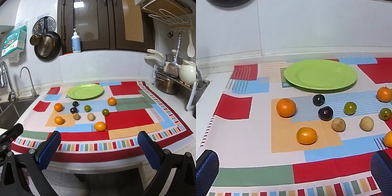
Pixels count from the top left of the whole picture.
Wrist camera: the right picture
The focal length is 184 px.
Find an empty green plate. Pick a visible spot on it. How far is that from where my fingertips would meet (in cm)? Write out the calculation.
Where the fingertips would meet: at (294, 146), depth ≈ 13.1 cm
Empty green plate: at (320, 75), depth ≈ 56.1 cm
Ahead = object depth − fingertip depth = 56.1 − 13.1 = 43.0 cm
Right of the fingertips ≈ 7.9 cm
Down from the fingertips ≈ -10.8 cm
Total distance = √(ahead² + right² + down²) = √(43.0² + 7.9² + (-10.8)²) = 45.0 cm
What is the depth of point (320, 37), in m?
0.629
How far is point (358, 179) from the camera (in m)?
0.250
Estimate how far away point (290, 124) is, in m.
0.371
